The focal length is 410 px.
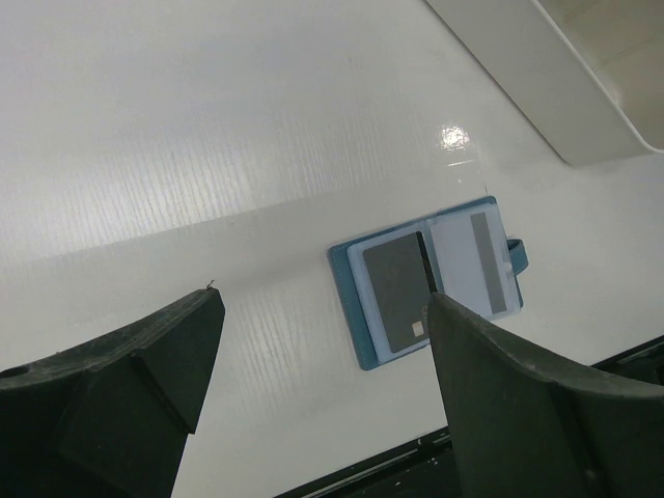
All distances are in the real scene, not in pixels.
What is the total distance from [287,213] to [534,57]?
0.717 ft

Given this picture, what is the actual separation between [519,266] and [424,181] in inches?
4.26

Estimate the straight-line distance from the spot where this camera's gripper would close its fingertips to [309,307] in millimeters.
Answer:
167

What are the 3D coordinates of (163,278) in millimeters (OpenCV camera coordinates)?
(-122, 18, 285)

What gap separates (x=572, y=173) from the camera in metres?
0.38

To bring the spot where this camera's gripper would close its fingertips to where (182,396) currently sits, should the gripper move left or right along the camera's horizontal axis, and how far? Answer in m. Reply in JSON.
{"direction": "left", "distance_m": 0.038}

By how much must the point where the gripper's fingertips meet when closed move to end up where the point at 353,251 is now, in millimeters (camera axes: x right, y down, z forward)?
(17, -17, 162)

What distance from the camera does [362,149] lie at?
323 millimetres

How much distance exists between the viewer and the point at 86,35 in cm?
27.0

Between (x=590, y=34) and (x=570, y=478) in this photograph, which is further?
(x=590, y=34)

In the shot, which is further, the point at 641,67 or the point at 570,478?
the point at 641,67

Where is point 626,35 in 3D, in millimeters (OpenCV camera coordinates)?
(256, -192, 355)

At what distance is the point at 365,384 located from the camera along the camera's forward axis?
32.8cm

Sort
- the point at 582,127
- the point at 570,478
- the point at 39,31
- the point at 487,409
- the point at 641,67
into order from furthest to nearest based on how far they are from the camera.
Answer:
the point at 641,67, the point at 582,127, the point at 39,31, the point at 487,409, the point at 570,478

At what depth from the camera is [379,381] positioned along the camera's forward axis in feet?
1.09

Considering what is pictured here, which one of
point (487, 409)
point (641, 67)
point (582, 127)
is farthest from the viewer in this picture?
point (641, 67)

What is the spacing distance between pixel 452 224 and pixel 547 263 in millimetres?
111

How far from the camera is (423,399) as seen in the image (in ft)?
1.12

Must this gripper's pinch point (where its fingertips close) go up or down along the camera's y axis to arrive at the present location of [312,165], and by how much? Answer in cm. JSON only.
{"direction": "up", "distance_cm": 8.3}

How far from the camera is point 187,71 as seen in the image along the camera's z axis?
11.29 inches

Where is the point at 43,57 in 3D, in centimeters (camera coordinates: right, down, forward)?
(-19.3, -12.8, 26.4)

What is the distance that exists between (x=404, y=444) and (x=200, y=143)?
0.29m

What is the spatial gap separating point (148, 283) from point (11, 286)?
0.272ft

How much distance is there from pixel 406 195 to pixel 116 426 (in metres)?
0.28

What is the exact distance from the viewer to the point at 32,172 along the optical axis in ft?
0.86

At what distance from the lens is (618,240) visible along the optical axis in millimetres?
396

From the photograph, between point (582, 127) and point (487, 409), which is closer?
point (487, 409)
